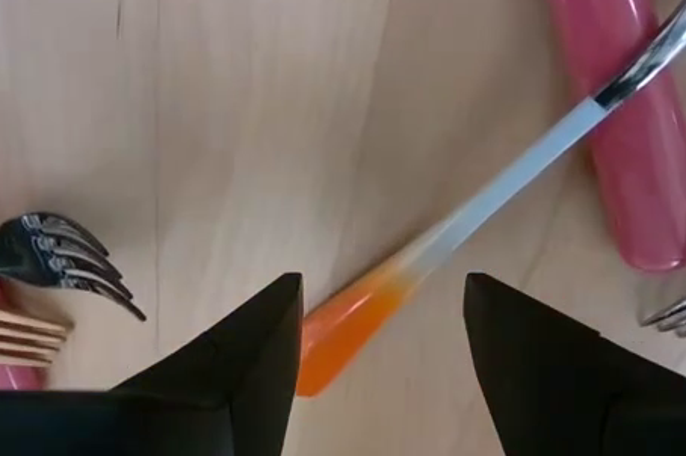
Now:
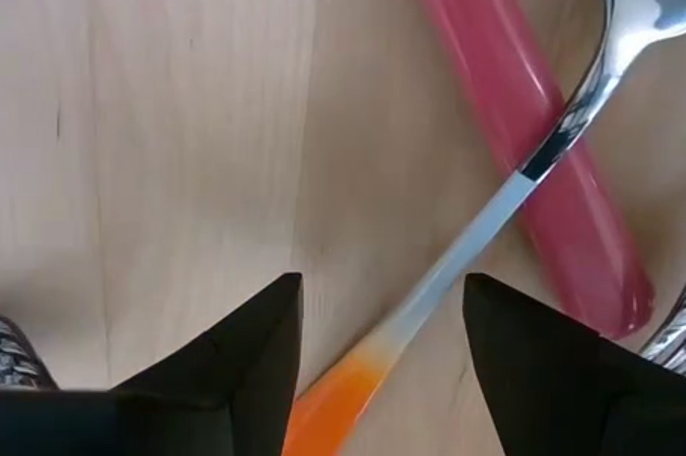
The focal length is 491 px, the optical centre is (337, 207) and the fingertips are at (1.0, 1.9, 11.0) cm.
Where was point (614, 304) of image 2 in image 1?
[671, 237]
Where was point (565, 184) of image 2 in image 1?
[640, 114]
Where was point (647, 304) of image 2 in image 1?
out of view
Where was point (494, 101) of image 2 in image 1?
[584, 23]
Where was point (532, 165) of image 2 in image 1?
[606, 94]
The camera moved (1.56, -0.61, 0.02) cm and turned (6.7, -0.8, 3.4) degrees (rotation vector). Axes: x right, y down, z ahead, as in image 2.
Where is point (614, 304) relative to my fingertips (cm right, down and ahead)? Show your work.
Same point in image 1: (671, 237)
Lens distortion: small
Corrected for the turn = (671, 237) rotated by (-6.7, 0.8, -3.4) degrees = (688, 275)
Parallax in x = 688 - 614 = 74 px
Pixels from centre = 688 - 337 = 351 px
Depth = (focal length * move right - pixels from centre * move ahead) / parallax = (491 * 1.56 - 351 * 0.02) / 74 = (765.96 - 7.02) / 74 = 758.94 / 74 = 10.3 cm
Right of the camera = (x - centre x) * depth / focal length = (614 - 337) * 10.3 / 491 = 5.8 cm
Down from the camera = (y - centre y) * depth / focal length = (304 - 207) * 10.3 / 491 = 2.0 cm
Offset = (right, down, depth) - fingertips = (5.8, 2.0, 10.3) - (1.0, 1.9, 11.0) = (4.8, 0.1, -0.7) cm
Between the fingers? maybe
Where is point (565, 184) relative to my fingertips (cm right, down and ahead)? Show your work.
Same point in image 1: (640, 114)
Lens distortion: small
Corrected for the turn = (640, 114) rotated by (-6.7, 0.8, -3.4) degrees = (640, 154)
Parallax in x = 640 - 565 = 75 px
Pixels from centre = 640 - 337 = 303 px
Depth = (focal length * move right - pixels from centre * move ahead) / parallax = (491 * 1.56 - 303 * 0.02) / 75 = (765.96 - 6.06) / 75 = 759.9 / 75 = 10.1 cm
Right of the camera = (x - centre x) * depth / focal length = (565 - 337) * 10.1 / 491 = 4.7 cm
Down from the camera = (y - centre y) * depth / focal length = (184 - 207) * 10.1 / 491 = -0.5 cm
Offset = (right, down, depth) - fingertips = (4.7, -0.5, 10.1) - (1.0, 1.9, 11.0) = (3.7, -2.4, -0.9) cm
Between the fingers? no
